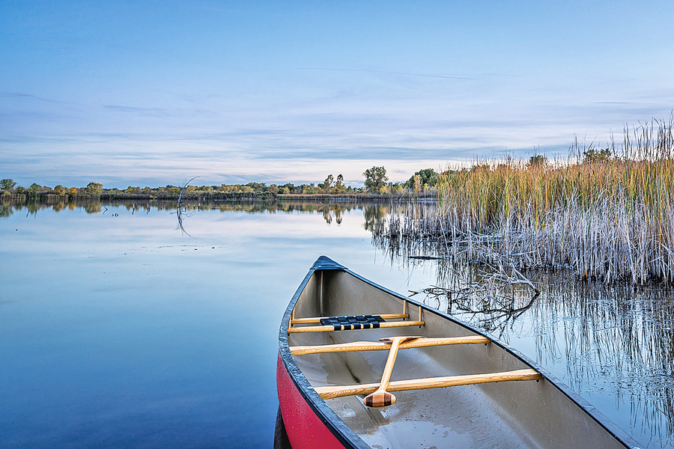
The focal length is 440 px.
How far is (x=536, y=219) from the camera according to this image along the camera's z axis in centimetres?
852

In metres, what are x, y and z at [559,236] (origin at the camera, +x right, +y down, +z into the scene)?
(4.11, 0.21, 8.11)

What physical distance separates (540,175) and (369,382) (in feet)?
22.4

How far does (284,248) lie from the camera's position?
532 inches

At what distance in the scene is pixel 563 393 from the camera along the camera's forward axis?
212cm

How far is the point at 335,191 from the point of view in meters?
69.4

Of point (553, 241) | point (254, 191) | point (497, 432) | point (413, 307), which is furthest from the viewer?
point (254, 191)

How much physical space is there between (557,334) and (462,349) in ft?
6.53

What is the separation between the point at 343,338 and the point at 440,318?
1.21m

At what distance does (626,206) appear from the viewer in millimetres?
6961

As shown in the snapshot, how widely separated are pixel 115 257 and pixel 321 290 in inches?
293

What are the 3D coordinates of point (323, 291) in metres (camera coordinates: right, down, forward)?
(-0.19, 0.90, 5.87)

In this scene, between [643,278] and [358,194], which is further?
[358,194]

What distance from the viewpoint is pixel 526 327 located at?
4.99m

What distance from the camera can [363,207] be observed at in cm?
4247

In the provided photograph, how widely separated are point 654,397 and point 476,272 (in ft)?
17.4

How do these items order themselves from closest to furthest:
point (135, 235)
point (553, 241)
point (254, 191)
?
point (553, 241)
point (135, 235)
point (254, 191)

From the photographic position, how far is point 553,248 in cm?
804

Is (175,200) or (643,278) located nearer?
(643,278)

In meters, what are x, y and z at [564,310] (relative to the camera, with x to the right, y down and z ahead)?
(2.86, 1.09, 5.51)

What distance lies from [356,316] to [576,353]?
2062 mm

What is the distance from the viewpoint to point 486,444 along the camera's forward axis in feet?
8.14

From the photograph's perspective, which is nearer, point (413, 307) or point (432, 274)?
point (413, 307)
